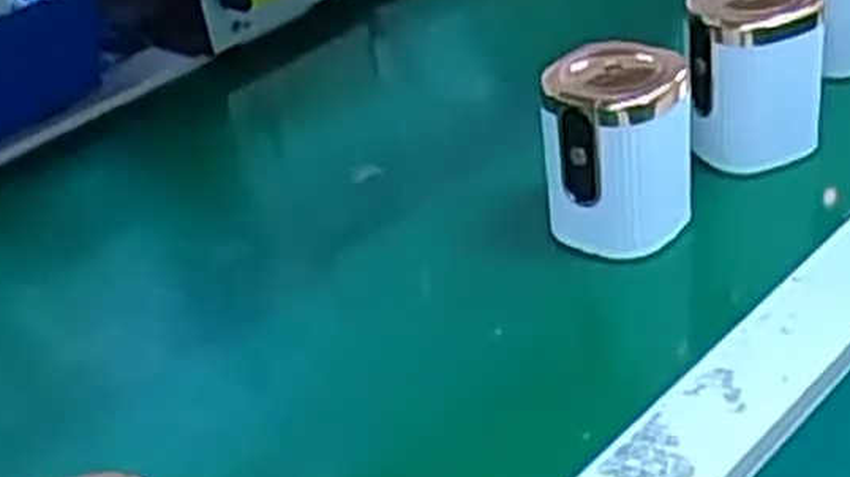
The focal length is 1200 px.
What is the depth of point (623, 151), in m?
0.469
